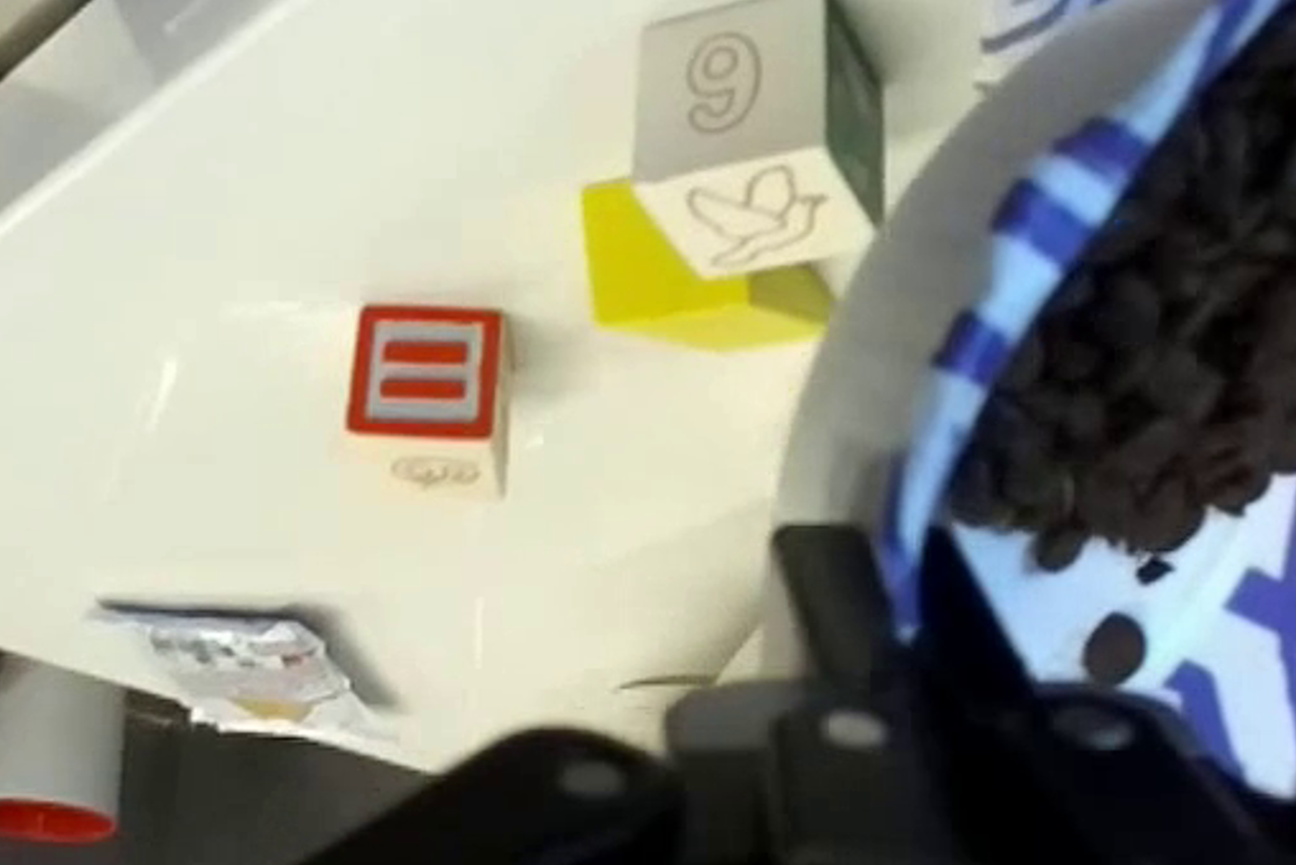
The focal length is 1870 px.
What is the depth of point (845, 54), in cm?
28.1
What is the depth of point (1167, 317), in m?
0.192
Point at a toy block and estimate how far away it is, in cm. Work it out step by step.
Pixel: (758, 133)
Opposite edges: (732, 4), (777, 269)
Apparent size = √((777 - 732)² + (269 - 4)²) = 269 px
Real size ≈ 4.1 cm
Depth = focal length · real size / apparent size = 1870 · 4.1 / 269 = 28.5 cm
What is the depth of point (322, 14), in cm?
29.3
